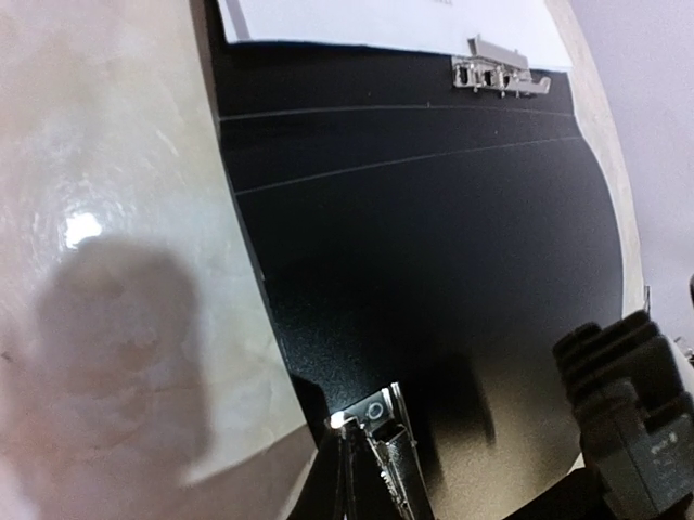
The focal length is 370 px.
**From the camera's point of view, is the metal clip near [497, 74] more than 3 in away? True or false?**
true

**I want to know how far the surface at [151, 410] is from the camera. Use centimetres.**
roughly 7.3 cm

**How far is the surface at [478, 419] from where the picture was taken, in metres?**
roughly 0.143 m

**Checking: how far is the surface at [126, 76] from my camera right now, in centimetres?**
roughly 7.3 cm

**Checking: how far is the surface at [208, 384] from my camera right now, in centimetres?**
roughly 8.2 cm

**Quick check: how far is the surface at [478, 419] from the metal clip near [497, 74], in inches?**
roughly 6.9 in

